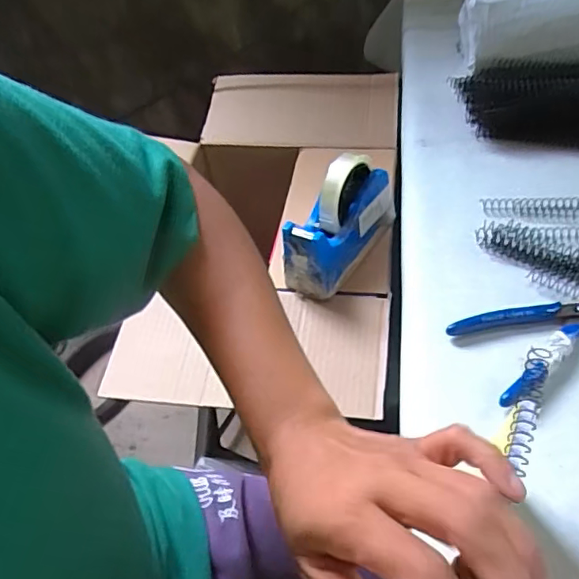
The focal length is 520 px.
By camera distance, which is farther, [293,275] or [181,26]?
[181,26]

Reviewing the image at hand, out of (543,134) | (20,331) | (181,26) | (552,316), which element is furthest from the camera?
(181,26)

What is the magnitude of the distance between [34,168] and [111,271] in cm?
6.4

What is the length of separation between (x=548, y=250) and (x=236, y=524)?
33.7cm

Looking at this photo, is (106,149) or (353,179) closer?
(106,149)

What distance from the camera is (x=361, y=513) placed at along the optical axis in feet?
0.68

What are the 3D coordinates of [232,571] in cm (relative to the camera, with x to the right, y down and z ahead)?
(-4.3, 21.3, 40.9)

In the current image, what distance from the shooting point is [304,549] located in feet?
0.76

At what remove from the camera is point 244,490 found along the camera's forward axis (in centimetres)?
45.7

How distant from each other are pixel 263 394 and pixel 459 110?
0.43m

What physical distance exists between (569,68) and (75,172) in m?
0.53

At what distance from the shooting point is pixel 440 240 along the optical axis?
0.45 m

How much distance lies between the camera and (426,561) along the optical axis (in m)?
0.19

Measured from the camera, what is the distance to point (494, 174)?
49.8 centimetres

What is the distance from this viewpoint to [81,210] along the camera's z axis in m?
0.26

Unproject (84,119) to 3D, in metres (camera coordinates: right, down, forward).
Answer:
(-0.109, -0.091, 0.284)

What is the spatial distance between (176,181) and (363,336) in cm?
30.4

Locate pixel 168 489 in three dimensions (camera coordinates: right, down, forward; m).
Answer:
(-0.098, 0.163, 0.442)

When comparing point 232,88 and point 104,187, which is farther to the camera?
point 232,88

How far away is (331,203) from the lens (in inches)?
22.33

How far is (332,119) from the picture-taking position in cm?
83.7

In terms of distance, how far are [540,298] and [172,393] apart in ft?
1.20

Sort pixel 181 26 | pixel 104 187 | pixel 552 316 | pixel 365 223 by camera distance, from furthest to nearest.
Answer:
pixel 181 26 → pixel 365 223 → pixel 552 316 → pixel 104 187
